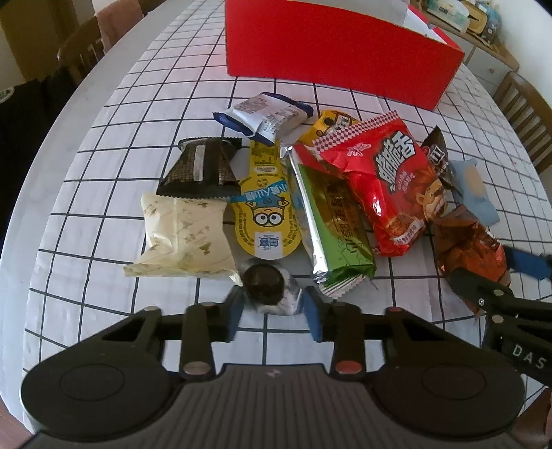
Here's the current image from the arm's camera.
depth to the checked tablecloth @ [104, 138] (cm): 22.0
distance from camera to the spot at [370, 262] (cm): 16.0
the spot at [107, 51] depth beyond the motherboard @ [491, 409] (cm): Not in view
straight-line distance the spot at [194, 58] to the spot at [159, 140] (cm): 16.7
